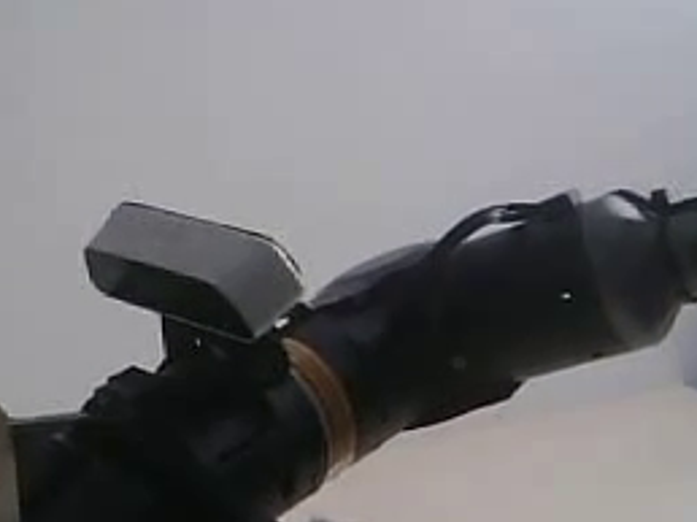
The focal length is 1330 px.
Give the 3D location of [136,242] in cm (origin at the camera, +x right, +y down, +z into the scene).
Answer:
(-6.4, -0.6, 40.0)

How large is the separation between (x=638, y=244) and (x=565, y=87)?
0.582 m

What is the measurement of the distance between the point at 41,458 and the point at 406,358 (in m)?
0.123

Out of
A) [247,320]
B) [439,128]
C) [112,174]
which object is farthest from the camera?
[439,128]

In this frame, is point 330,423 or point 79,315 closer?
point 330,423

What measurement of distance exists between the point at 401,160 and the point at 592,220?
1.586ft

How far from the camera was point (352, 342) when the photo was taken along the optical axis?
425mm

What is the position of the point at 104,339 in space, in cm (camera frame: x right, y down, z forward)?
(-14.9, 4.8, 80.5)

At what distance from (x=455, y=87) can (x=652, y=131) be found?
20.9 cm

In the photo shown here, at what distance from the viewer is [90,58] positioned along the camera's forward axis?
77.0 centimetres

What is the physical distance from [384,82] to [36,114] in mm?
251

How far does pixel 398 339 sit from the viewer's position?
43.1cm

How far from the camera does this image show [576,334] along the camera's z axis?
0.433m

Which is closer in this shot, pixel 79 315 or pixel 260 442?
pixel 260 442

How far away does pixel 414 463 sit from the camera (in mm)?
911

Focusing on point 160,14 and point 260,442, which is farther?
point 160,14

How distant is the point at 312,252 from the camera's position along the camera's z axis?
883 mm

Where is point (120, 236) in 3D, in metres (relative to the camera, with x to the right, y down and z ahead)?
(-0.070, -0.007, 0.403)

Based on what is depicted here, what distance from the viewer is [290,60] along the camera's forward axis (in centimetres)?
85.3

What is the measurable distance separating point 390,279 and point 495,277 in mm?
35

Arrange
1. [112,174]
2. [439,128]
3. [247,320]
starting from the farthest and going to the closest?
[439,128]
[112,174]
[247,320]

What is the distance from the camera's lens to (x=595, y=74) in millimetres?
1020

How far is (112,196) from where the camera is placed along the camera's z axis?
0.791 metres
